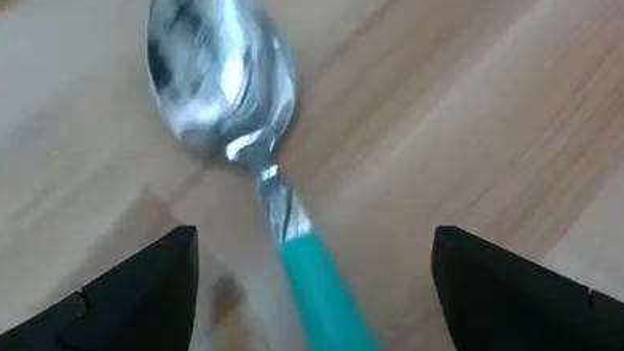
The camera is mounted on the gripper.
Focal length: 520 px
<question>Please determine how far apart the teal-handled spoon near <264, 171> and the spot at pixel <161, 243> are.</question>
<answer>4.7 centimetres</answer>
<question>Compared with the spot at pixel <161, 243>, is the teal-handled spoon near <264, 171> closer to the camera?</question>
<answer>no</answer>
<question>is the camera less than 18 centimetres away from the spot at pixel <319, 173></question>
<answer>yes</answer>
<question>Camera distance of the spot at pixel <197, 189>?</question>
<answer>13.8 centimetres</answer>
<question>Please compute the straight-line distance between the spot at pixel <454, 201> and the spot at pixel <310, 104>.</question>
<answer>4.7 centimetres</answer>
<question>What's the camera depth reading for the spot at pixel <454, 201>?</question>
<answer>13.3 centimetres</answer>
<question>Camera-to-spot at pixel <257, 144> range?</question>
<answer>13.6 centimetres</answer>
